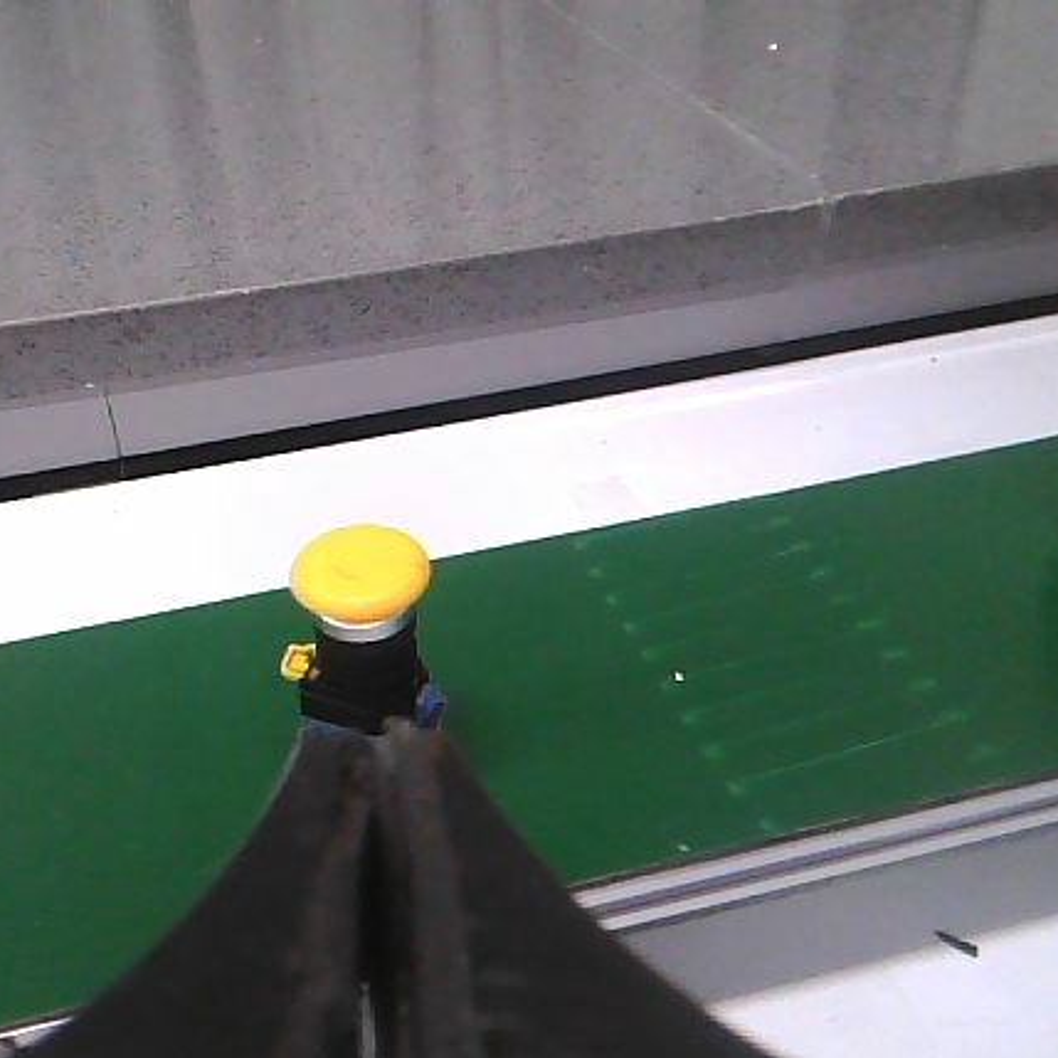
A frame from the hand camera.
Find the true width of the yellow button at (361, 573).

0.04 metres

Depth reading at the yellow button at (361, 573)?

0.32 metres

